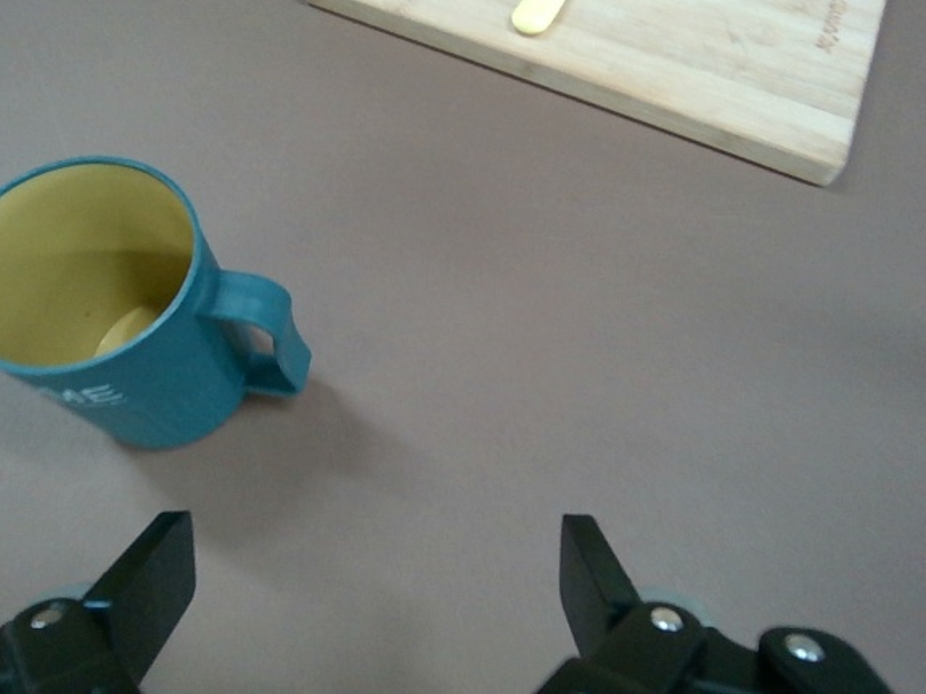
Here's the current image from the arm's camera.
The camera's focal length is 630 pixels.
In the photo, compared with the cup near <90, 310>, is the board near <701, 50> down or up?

up

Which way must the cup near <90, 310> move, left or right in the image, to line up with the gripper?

right

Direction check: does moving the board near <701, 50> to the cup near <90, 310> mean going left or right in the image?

left

